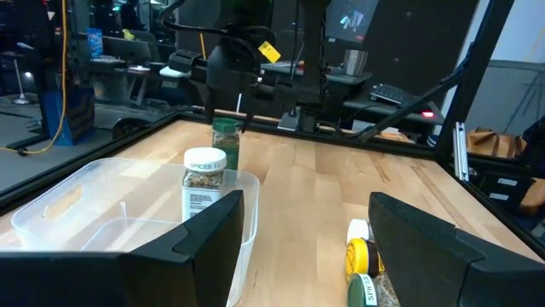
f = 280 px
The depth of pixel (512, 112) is 1.55m.
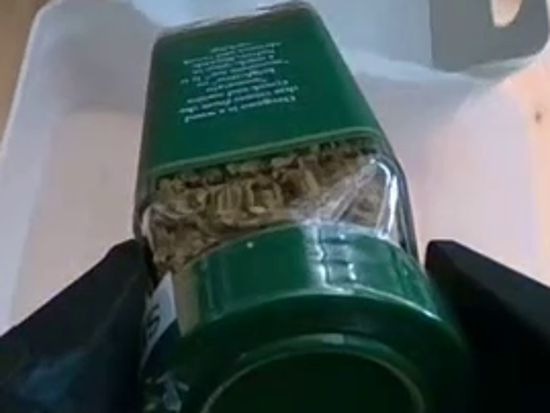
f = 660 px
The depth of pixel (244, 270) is 0.08m.
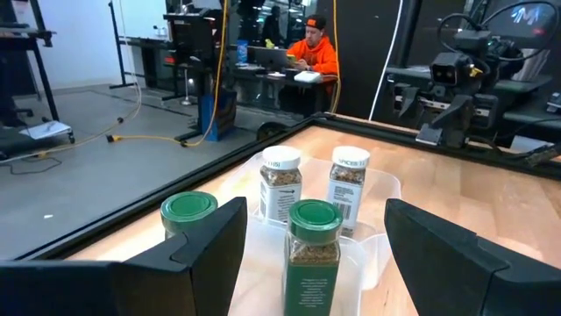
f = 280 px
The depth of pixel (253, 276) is 0.31m.
